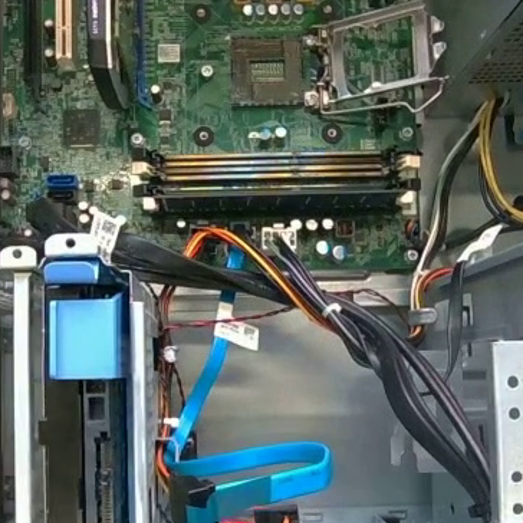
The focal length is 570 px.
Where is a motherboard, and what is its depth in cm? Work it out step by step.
Pixel: (163, 111)
Endpoints: (2, 132), (417, 132)
Apparent span = 417 - 2 = 415 px
True span ≈ 24.3 cm
Depth = focal length × true span / apparent span = 570 × 24.3 / 415 = 33.4 cm
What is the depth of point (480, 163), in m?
0.309
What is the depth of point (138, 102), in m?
0.328
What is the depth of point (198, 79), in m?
0.334
